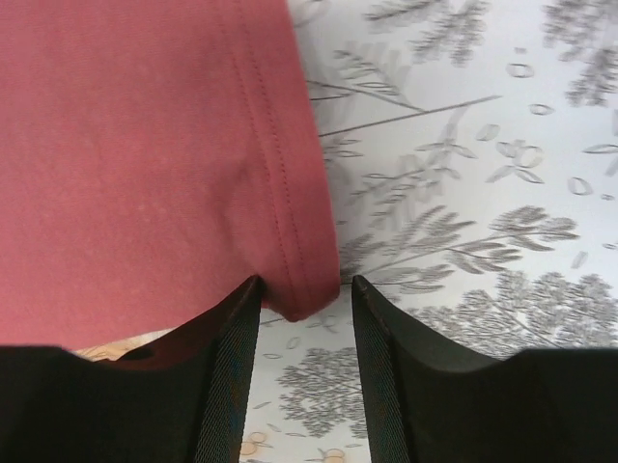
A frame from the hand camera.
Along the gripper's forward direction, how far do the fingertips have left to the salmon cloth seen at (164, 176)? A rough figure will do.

The salmon cloth is 2 centimetres ahead.

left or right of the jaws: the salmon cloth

For the salmon cloth, it's left.

